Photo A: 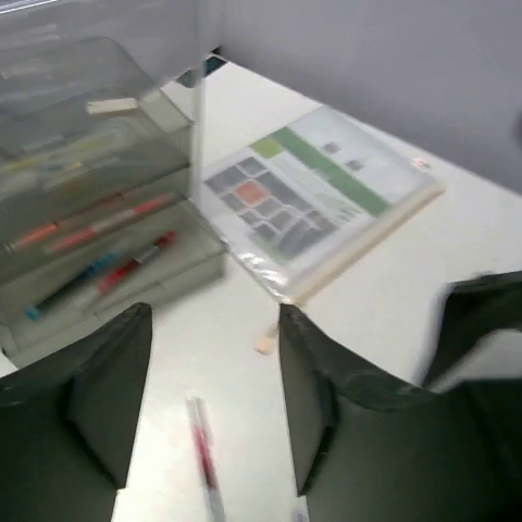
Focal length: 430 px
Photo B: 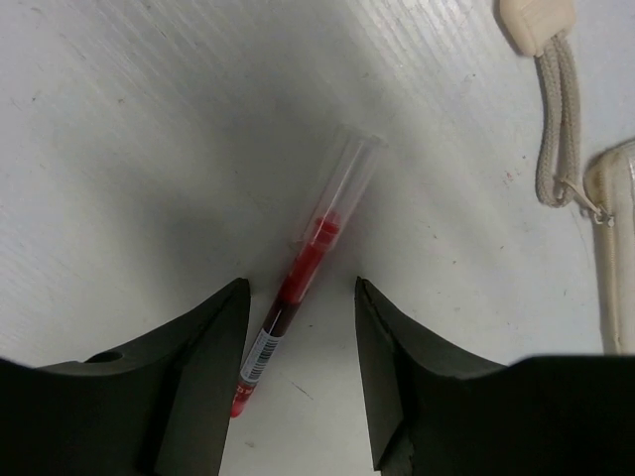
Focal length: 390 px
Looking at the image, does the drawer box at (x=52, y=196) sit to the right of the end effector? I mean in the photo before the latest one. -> no
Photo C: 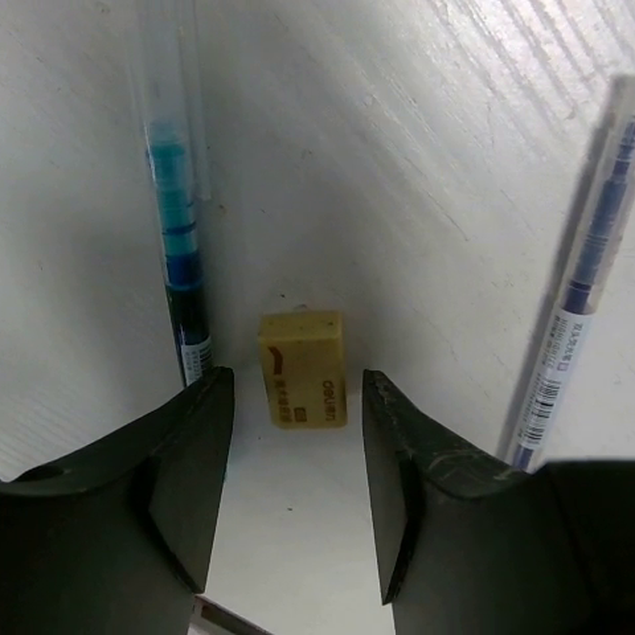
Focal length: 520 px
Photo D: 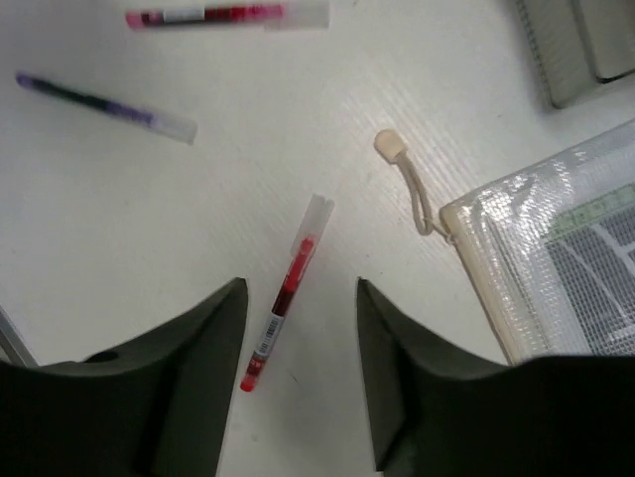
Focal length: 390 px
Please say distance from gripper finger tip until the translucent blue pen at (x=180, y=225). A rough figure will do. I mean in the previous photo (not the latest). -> roughly 2 inches
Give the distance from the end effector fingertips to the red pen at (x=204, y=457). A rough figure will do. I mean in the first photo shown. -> roughly 11 inches
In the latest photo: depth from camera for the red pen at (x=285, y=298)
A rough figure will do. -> roughly 10 inches
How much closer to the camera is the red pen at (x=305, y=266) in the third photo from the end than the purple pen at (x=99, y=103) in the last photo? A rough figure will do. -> 5 inches
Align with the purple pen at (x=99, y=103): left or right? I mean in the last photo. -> left
